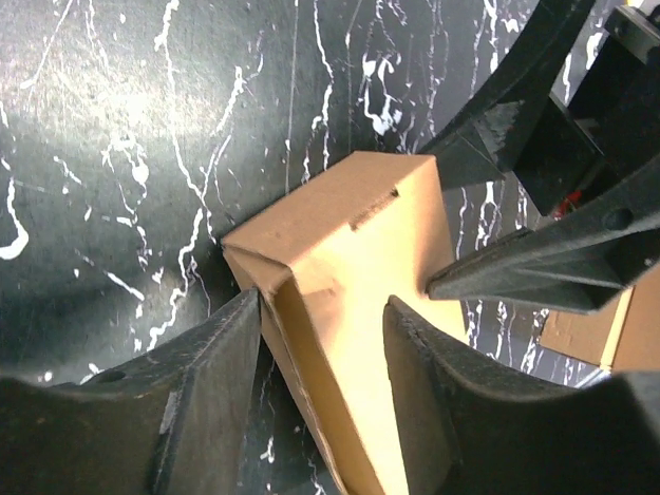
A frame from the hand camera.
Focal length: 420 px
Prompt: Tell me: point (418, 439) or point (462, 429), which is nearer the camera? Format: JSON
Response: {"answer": "point (462, 429)"}

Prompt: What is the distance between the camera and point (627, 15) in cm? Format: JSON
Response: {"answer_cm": 16.5}

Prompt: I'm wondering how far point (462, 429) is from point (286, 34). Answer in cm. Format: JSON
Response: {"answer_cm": 17.8}

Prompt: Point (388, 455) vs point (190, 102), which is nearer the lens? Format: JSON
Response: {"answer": "point (190, 102)"}

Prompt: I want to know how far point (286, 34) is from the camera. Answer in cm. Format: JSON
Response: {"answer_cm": 18.4}

